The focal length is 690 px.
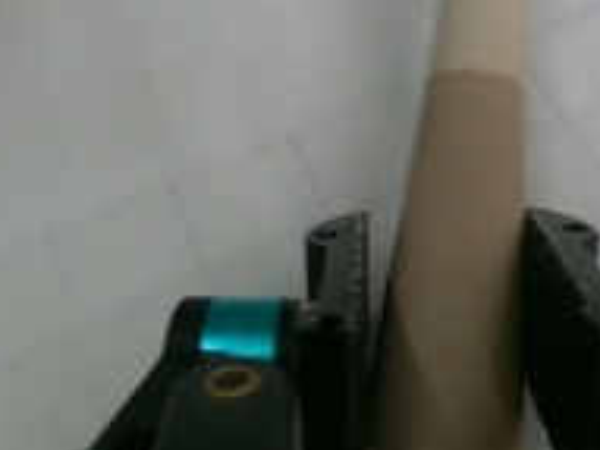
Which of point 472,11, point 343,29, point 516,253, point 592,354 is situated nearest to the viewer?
point 592,354

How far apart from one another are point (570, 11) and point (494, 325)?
0.263 ft

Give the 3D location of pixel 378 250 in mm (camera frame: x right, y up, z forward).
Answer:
(12, -4, 103)

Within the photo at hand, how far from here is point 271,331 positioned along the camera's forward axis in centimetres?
7.8

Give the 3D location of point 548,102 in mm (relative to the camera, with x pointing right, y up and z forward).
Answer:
(47, 23, 126)

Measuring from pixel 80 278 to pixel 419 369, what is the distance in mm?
67

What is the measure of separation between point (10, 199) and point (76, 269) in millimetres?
21

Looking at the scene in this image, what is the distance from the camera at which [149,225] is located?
127mm

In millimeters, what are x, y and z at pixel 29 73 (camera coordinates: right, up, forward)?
(-55, 31, 148)

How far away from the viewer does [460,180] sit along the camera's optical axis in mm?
96

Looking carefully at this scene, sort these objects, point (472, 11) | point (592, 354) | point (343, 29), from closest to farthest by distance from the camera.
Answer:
1. point (592, 354)
2. point (472, 11)
3. point (343, 29)

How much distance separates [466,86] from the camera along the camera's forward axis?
0.106 m

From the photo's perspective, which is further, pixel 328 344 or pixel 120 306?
pixel 120 306

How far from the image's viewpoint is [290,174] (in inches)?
5.03

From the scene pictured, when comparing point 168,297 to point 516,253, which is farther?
point 168,297

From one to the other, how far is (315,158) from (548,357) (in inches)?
2.45

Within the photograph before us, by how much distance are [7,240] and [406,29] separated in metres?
0.086

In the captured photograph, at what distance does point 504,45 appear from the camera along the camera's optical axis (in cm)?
11.4

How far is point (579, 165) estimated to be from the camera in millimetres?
119

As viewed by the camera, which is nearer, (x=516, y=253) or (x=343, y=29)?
(x=516, y=253)

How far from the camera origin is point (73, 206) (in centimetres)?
13.2

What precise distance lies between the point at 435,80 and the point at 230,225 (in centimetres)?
4.4

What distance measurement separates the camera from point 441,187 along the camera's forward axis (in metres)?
0.097
